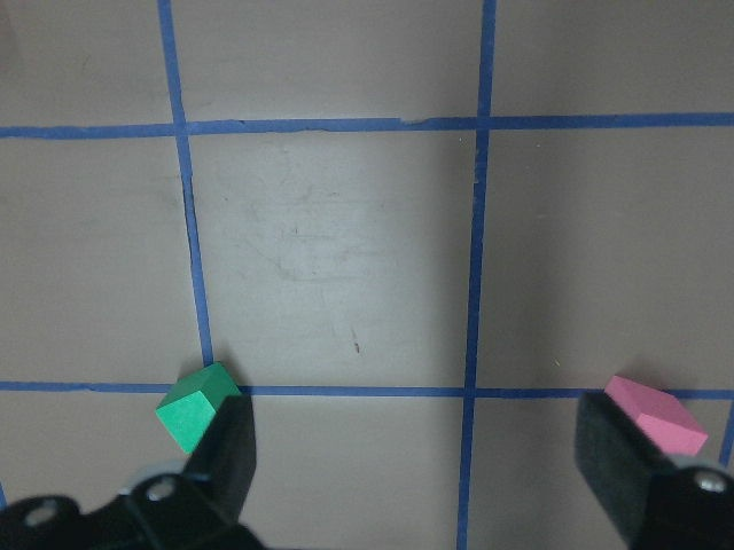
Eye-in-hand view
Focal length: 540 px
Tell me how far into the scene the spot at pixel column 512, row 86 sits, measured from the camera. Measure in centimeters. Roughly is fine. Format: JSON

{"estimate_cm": 40}

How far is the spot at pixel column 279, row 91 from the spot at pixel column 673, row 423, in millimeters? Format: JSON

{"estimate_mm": 402}

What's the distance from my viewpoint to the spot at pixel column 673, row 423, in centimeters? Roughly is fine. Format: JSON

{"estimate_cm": 42}

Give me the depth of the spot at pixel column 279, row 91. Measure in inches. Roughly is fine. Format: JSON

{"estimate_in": 16}

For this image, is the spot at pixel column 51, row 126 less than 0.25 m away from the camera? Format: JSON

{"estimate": false}

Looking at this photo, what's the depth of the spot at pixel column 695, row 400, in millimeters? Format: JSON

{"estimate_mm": 478}

